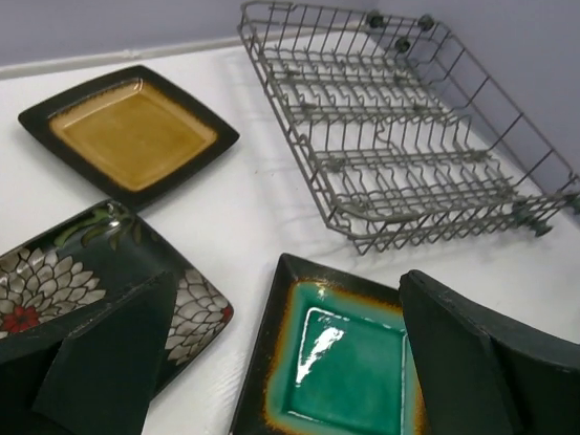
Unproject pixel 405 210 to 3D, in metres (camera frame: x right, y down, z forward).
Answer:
(0.165, -0.010, 0.583)

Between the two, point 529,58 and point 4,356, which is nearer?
point 4,356

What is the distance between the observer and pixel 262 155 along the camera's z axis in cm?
58.0

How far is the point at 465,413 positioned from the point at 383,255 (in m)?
0.447

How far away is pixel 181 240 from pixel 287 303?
0.139m

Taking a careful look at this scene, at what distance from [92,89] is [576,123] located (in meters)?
0.752

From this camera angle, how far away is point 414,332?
128mm

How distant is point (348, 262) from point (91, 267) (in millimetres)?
287

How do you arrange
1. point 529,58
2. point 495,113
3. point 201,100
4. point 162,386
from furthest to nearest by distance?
point 495,113, point 529,58, point 201,100, point 162,386

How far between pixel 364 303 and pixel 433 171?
0.984 ft

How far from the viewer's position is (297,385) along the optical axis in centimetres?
39.3

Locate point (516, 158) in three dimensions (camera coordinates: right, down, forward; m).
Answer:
(0.413, -0.107, 0.733)

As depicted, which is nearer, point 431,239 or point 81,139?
point 81,139

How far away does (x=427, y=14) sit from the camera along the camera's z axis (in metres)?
0.828

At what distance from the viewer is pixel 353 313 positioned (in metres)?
0.451

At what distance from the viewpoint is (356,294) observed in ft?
1.506

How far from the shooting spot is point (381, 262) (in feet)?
1.705

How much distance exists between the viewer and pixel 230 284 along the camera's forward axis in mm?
447

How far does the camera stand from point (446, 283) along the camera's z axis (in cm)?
52.7

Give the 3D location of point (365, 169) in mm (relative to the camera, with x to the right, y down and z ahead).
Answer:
(113, -72, 614)

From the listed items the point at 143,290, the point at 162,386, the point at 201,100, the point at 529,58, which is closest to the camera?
the point at 143,290

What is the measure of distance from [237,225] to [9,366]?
1.410ft

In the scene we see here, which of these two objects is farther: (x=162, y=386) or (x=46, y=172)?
(x=46, y=172)
